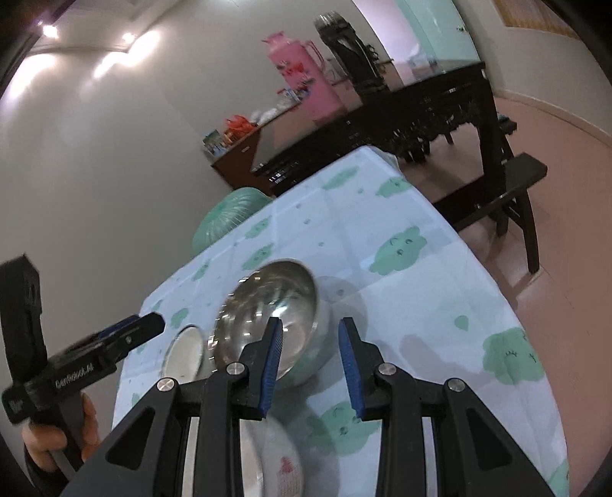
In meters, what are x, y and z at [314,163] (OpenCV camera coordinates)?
(0.020, -0.300, 0.662)

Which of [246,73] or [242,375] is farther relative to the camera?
[246,73]

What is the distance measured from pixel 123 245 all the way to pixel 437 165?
2047 millimetres

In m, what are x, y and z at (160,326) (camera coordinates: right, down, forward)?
(-0.119, 0.051, 0.158)

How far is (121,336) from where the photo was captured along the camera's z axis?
12.1cm

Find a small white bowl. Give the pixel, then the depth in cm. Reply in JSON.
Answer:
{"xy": [184, 352], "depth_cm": 27.8}

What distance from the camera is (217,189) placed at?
2.184 meters

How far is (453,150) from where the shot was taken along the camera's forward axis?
1424 millimetres

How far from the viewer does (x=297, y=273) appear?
216mm

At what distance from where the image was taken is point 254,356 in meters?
0.090

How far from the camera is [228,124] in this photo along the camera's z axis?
2.246 metres

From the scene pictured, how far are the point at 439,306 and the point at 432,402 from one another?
0.401 ft

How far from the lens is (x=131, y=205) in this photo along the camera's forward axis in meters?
1.068

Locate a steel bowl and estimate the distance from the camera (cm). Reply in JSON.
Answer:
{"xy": [249, 312], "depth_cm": 23.0}

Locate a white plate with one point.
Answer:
(275, 459)

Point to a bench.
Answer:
(509, 191)

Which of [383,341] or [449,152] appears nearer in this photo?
[383,341]

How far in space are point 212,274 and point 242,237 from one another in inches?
3.75

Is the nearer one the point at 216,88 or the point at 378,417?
the point at 378,417

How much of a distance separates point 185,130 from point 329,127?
2354 millimetres

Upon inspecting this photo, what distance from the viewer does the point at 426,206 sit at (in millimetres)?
237
